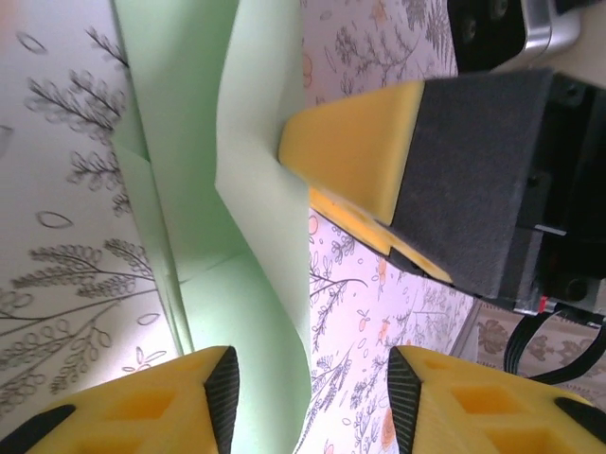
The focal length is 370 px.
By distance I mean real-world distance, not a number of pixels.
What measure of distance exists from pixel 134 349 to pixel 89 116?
0.062 meters

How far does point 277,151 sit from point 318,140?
0.019m

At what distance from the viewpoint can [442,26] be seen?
0.318m

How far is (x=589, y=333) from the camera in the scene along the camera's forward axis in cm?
55.7

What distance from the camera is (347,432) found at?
0.225 meters

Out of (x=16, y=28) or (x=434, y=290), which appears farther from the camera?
(x=434, y=290)

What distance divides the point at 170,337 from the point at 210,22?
9.5 centimetres

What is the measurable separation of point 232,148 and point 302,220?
3.5 cm

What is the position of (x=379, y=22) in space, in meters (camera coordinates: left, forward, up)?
(-0.042, 0.212, 0.119)

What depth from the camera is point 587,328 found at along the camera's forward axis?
0.557 m

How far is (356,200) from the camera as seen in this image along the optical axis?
8.9cm

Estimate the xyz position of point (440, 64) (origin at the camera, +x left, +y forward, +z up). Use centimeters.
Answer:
(-11.9, 32.3, 14.4)

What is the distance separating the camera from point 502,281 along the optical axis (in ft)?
0.314

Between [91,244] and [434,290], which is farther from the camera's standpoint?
[434,290]

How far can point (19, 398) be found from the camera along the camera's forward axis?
0.079 metres

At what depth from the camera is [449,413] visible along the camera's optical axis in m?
0.059

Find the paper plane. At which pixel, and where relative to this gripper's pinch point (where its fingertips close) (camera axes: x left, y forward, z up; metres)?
(180, 104), offset (0.038, 0.012, 0.070)

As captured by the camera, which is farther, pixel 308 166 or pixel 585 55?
pixel 585 55
